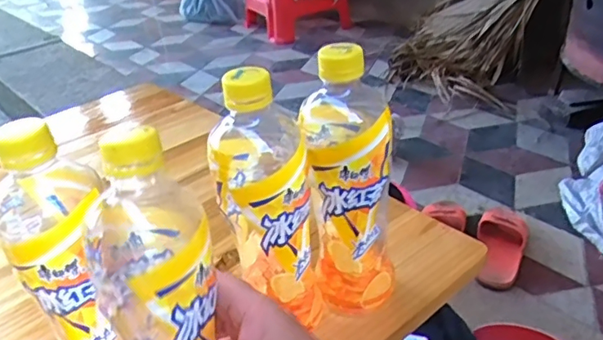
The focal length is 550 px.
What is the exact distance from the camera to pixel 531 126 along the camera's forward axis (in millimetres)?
1484

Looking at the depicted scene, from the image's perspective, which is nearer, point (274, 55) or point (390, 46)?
point (390, 46)

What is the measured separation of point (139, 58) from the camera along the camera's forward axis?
219.9cm

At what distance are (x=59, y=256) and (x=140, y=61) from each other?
1979 mm

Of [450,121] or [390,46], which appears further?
[390,46]

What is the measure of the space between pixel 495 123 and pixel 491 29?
1.265 feet

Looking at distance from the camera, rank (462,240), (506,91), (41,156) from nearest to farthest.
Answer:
(41,156) < (462,240) < (506,91)

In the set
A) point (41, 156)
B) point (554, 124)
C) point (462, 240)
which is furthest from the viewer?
point (554, 124)

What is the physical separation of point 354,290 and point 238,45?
1.952 m

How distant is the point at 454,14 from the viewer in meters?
1.816

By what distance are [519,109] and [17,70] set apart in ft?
6.084

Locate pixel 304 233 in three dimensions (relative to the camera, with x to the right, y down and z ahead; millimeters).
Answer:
(2, 46, 398)

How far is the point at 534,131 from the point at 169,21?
1.972 meters

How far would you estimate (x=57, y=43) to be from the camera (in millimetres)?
2468

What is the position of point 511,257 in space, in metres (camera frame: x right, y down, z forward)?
(0.380, 0.159, 0.994)

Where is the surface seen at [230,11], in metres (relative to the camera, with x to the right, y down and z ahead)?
(-0.334, -0.751, 2.593)

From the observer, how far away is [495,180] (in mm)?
1238

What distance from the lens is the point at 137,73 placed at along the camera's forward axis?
207.4 cm

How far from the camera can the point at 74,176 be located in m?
0.360

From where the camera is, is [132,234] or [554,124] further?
[554,124]

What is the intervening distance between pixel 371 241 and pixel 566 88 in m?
1.362

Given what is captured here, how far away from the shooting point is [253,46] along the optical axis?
2231mm

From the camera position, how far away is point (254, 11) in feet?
8.182
